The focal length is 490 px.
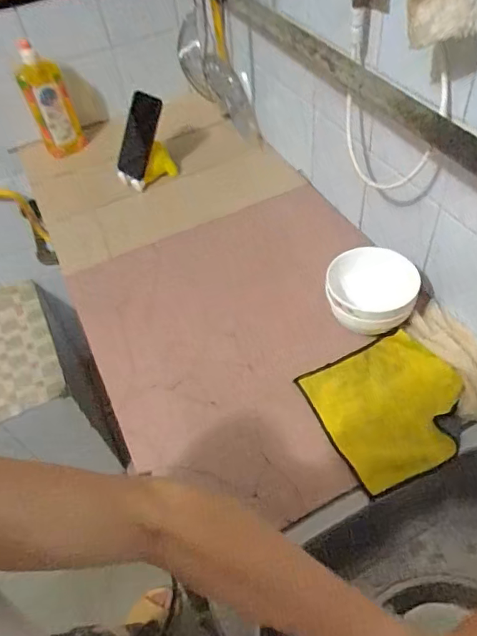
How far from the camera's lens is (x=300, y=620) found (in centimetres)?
31.9

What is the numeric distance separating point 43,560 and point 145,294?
51.9 centimetres

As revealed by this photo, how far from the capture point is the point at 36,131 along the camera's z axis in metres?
0.993

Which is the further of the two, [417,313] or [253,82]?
[253,82]

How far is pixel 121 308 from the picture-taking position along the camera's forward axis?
0.756 metres

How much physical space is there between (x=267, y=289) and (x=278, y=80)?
384 mm

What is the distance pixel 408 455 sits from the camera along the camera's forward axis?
0.549m

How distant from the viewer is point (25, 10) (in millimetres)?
997

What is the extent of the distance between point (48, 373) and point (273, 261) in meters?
0.627

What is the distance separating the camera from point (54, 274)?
1.238m

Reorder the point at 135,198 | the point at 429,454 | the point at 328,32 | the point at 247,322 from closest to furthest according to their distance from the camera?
the point at 429,454 → the point at 247,322 → the point at 328,32 → the point at 135,198

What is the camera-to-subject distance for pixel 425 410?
0.580 metres

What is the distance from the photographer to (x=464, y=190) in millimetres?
543

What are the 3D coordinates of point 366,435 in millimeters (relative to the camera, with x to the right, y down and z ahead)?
(151, 138, 574)

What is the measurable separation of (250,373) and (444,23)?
0.426 metres

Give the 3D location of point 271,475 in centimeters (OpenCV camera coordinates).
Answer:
(3.7, 17.5, 54.5)

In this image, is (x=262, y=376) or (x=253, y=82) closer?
(x=262, y=376)

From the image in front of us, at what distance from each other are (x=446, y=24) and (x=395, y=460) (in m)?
0.432

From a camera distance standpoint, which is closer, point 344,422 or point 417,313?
point 344,422

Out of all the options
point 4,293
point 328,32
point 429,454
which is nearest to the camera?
point 429,454

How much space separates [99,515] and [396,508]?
1.522 ft

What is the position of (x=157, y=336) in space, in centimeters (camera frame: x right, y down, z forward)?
(-11.5, 2.7, 70.4)

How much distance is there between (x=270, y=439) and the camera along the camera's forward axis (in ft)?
1.883
